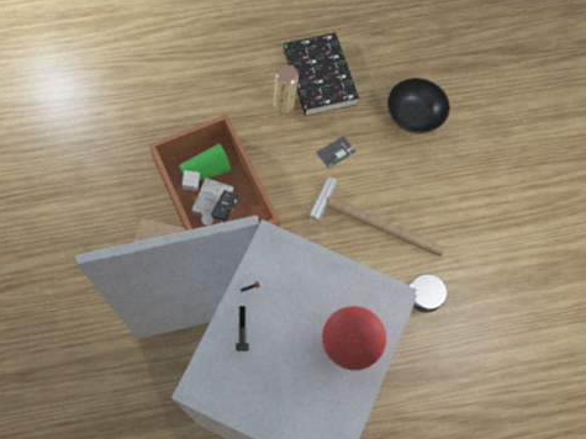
### Estimate the camera's range to the surface at x=218, y=133. I need it in meters. Reply in plain English.
1.54m or so.

### Not the pixel distance, the real one: how far is the bowl at x=418, y=105 from the book at x=321, y=74 (meters)? Reply in plain English.
Around 0.26m.

### Estimate the distance between the camera and the hammer at x=368, y=218. I need it in meters. Reply in plain English.
It's roughly 1.48m from the lens.

### How far is the can at x=285, y=89 to the hammer at x=368, y=218 (meters)? Reply in plain English.
Looks like 0.36m.

### Say whether the bowl at x=418, y=105 is located less than 1m from the camera that shot this. Write 1 for yes and 0 for no.
0

